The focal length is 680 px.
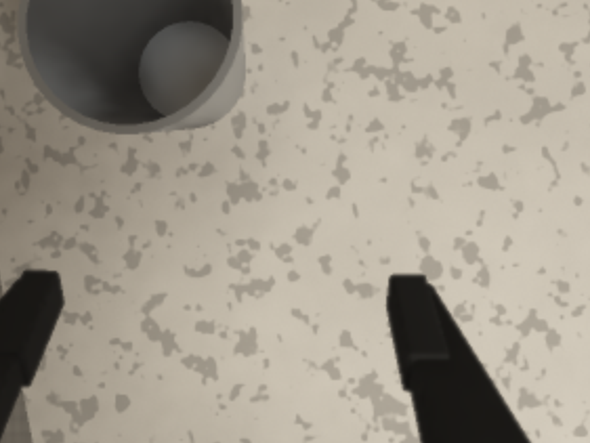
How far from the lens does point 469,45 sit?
298 millimetres

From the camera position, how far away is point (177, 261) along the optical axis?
30.9cm

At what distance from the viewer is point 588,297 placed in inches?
11.80

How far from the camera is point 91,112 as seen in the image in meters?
0.22

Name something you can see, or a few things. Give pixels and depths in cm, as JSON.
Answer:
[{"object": "cup", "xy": [135, 24], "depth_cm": 28.2}]

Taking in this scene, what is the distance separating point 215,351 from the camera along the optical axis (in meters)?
0.31
